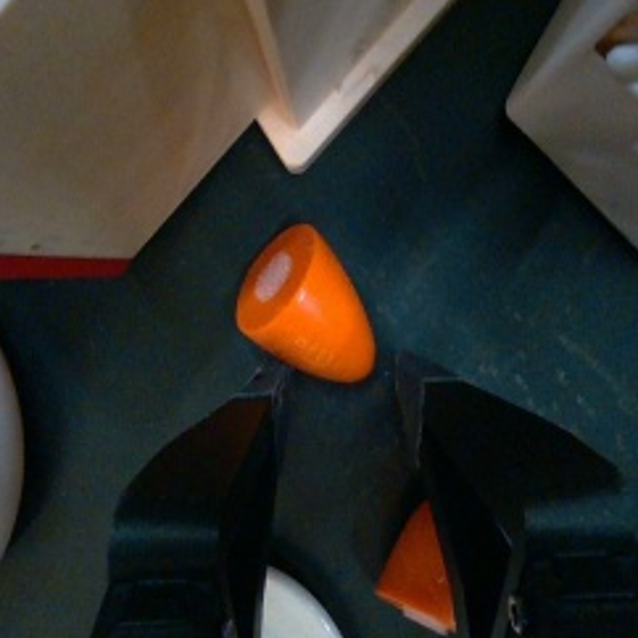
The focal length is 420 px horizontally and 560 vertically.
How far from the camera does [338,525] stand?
0.504 feet

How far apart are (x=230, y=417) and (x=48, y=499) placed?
11.0cm

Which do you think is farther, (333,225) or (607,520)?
(333,225)

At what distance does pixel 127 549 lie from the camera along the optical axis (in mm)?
71

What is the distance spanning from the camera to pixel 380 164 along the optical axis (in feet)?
0.495

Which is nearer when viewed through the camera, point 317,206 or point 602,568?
point 602,568

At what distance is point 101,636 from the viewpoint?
66 millimetres

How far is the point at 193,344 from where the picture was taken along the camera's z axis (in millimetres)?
157

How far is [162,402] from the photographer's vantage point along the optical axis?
157 millimetres

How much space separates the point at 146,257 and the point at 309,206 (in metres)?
0.064

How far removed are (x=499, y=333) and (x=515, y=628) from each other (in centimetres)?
8.9

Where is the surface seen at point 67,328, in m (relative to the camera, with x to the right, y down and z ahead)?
(-0.097, 0.003, 0.159)

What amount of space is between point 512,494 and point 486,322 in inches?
3.28

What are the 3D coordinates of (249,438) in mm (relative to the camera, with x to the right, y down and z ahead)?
(-16, 20, 93)

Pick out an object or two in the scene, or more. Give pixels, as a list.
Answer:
- wooden board (117, 96)
- carrot (307, 307)

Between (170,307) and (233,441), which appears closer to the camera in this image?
(233,441)

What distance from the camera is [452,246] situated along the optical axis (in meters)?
0.150

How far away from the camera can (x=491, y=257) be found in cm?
14.9
